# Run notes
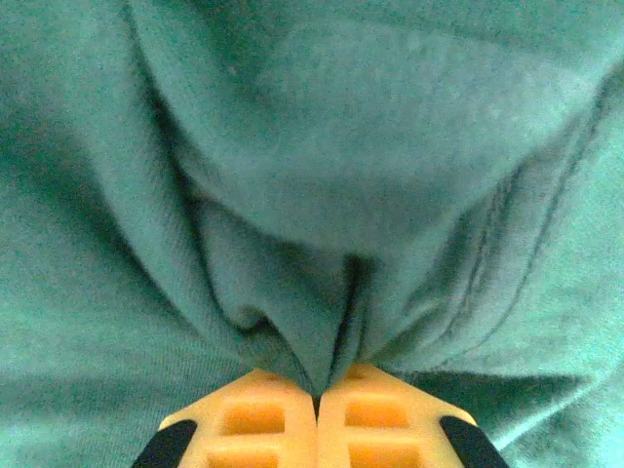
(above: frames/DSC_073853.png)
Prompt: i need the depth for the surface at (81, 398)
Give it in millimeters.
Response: 91 mm.

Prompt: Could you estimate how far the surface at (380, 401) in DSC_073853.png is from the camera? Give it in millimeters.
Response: 71 mm.

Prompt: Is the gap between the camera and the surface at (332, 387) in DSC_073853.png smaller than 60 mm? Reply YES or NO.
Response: NO.

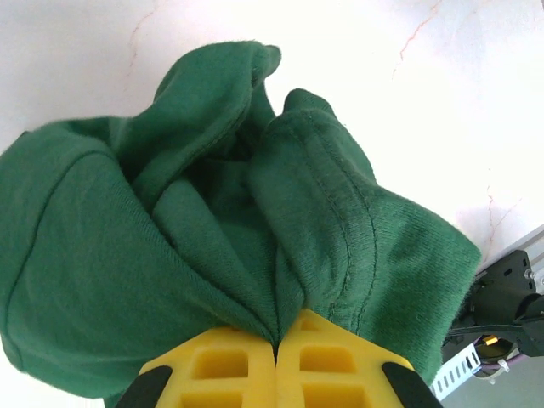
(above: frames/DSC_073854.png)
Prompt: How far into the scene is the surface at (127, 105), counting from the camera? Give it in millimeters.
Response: 277 mm.

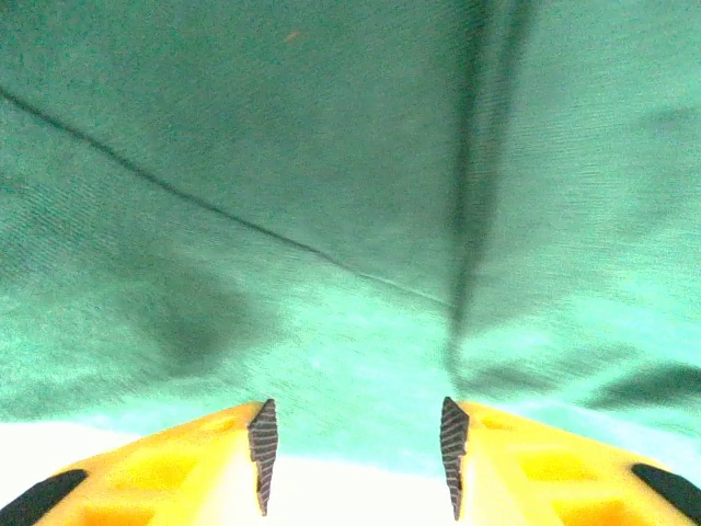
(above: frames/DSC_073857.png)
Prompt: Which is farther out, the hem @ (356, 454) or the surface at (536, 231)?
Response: The hem @ (356, 454).

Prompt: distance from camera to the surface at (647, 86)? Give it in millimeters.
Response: 80 mm.

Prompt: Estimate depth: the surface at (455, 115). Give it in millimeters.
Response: 78 mm.

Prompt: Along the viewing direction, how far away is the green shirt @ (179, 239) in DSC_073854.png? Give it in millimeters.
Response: 81 mm.

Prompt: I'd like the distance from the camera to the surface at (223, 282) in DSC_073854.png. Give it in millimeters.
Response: 75 mm.

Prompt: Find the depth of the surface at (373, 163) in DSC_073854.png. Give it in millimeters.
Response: 370 mm.

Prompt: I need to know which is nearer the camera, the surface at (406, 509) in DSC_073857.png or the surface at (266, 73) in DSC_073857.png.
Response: The surface at (266, 73) in DSC_073857.png.

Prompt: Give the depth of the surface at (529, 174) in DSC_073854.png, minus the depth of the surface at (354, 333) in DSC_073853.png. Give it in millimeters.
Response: 390 mm.

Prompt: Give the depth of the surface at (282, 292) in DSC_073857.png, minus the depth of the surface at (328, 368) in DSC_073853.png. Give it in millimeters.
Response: 23 mm.

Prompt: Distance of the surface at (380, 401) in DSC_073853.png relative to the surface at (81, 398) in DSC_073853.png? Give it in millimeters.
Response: 72 mm.

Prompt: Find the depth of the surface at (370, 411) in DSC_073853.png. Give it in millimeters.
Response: 72 mm.

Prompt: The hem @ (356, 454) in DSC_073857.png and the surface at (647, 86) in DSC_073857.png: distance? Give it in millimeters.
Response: 126 mm.

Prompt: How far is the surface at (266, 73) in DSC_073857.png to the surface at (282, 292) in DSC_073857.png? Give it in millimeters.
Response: 46 mm.

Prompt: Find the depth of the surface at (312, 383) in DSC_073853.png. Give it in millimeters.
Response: 73 mm.

